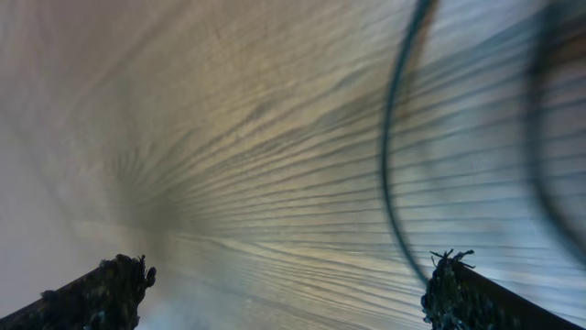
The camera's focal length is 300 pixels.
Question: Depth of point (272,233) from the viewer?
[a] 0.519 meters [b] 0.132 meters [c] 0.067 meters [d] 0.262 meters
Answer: [d] 0.262 meters

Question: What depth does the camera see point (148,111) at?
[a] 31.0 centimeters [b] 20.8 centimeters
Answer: [a] 31.0 centimeters

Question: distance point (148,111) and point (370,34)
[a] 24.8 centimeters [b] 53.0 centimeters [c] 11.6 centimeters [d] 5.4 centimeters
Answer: [a] 24.8 centimeters

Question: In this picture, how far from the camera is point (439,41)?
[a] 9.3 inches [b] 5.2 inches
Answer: [b] 5.2 inches

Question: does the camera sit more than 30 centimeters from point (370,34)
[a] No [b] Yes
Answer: [a] No

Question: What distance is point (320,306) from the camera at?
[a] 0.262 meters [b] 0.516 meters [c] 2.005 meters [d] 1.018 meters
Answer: [a] 0.262 meters

